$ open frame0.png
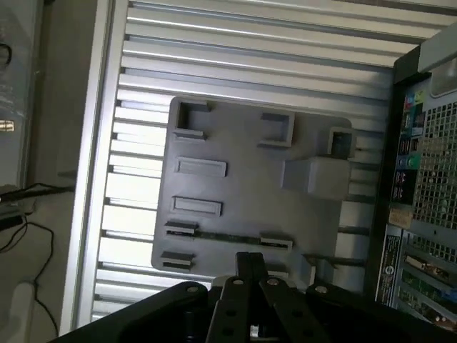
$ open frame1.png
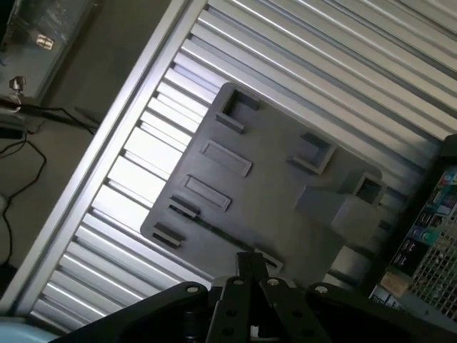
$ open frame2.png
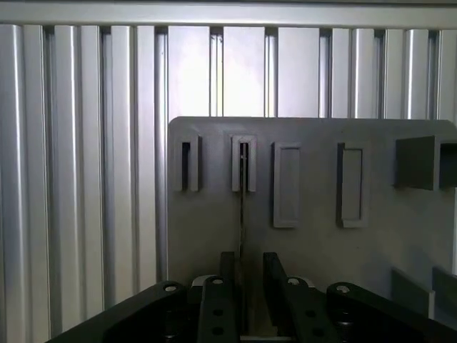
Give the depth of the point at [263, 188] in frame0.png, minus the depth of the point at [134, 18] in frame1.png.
-850 mm.

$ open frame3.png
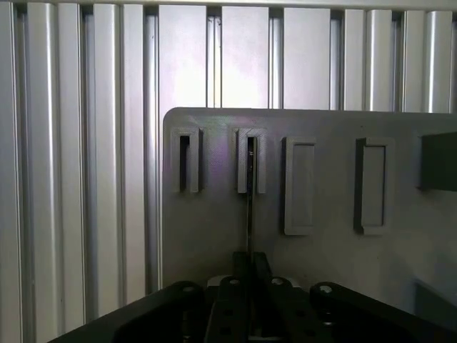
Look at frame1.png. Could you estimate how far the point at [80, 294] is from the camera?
337 mm.

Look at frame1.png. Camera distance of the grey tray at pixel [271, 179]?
326 mm.

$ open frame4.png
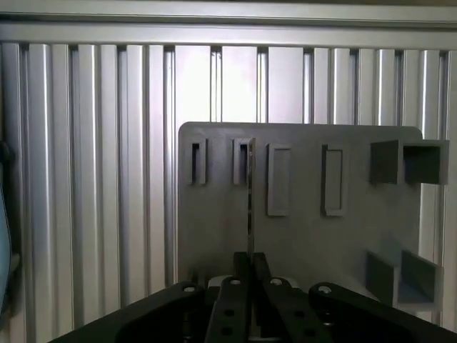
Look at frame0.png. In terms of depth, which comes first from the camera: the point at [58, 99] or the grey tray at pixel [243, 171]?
The grey tray at pixel [243, 171].

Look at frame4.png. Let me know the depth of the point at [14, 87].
233 mm.

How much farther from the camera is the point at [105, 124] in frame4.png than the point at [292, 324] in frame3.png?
158 mm.

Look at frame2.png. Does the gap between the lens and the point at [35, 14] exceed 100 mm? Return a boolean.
True

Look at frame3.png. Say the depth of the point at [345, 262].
175 mm.

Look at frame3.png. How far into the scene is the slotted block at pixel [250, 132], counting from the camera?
153 mm.

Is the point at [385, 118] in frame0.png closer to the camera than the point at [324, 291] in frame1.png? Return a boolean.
False

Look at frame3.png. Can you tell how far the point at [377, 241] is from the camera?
176 mm.

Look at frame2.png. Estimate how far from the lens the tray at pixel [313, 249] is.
199 mm.

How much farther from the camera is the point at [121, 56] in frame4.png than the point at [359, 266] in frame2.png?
39 mm.

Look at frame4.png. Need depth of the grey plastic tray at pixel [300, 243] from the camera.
236 mm.

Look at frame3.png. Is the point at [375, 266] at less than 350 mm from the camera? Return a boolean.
True

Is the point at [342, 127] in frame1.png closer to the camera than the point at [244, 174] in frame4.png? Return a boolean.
False

